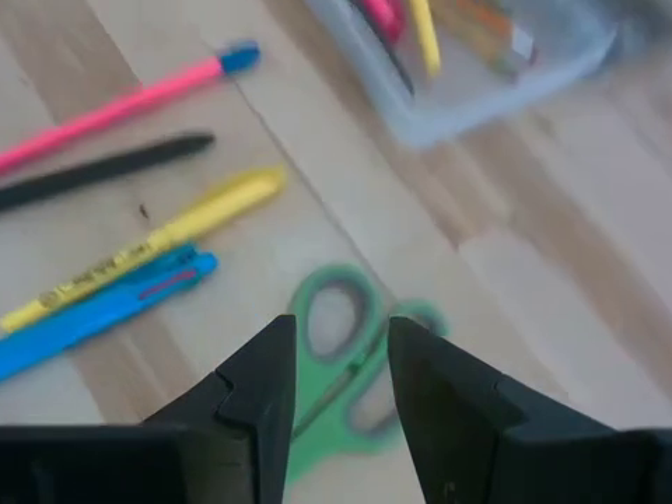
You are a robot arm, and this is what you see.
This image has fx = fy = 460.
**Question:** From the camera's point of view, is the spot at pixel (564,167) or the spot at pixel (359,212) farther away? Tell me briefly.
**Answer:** The spot at pixel (564,167) is the more distant one.

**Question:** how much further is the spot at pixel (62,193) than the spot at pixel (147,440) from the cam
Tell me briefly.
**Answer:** 0.164 metres.

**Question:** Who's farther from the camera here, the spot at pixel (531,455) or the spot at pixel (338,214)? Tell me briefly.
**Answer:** The spot at pixel (338,214) is the farther one.

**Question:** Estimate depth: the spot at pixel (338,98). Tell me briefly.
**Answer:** 0.252 metres.

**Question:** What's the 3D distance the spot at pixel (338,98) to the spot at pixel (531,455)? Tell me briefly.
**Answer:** About 0.227 metres apart.

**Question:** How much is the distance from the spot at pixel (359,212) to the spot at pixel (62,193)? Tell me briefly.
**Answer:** Around 0.140 metres.

